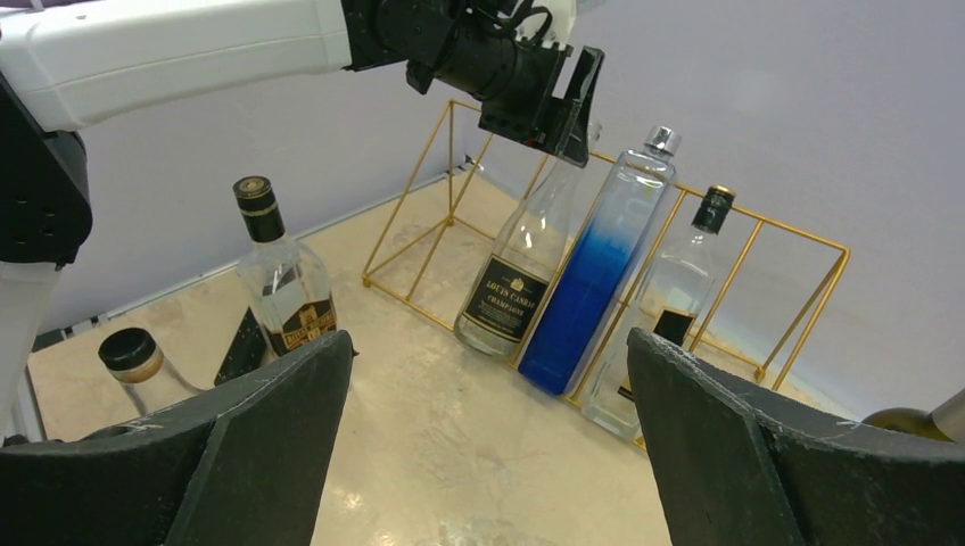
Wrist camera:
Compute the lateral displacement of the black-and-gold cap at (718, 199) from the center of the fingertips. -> Roughly 236mm to the right.
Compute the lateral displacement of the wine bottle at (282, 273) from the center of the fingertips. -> Roughly 179mm to the left.
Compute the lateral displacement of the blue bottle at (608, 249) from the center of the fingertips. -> Roughly 128mm to the right.
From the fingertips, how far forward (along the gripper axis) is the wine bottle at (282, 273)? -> Around 215mm to go.
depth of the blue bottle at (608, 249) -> Roughly 532mm.
